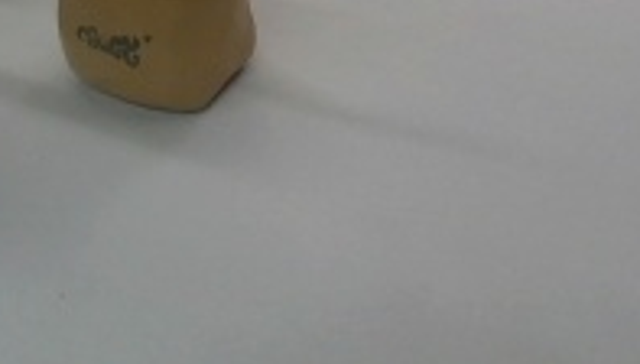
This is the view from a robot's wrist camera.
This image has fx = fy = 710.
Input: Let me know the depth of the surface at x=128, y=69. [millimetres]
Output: roughly 286 millimetres
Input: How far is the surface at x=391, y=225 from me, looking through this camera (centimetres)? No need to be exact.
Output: roughly 25 centimetres
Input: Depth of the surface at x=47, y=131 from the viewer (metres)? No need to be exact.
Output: roughly 0.29 metres
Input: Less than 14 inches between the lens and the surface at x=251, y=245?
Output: yes
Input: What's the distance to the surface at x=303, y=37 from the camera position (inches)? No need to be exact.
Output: roughly 13 inches
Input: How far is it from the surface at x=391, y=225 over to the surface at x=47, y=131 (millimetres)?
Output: roughly 149 millimetres
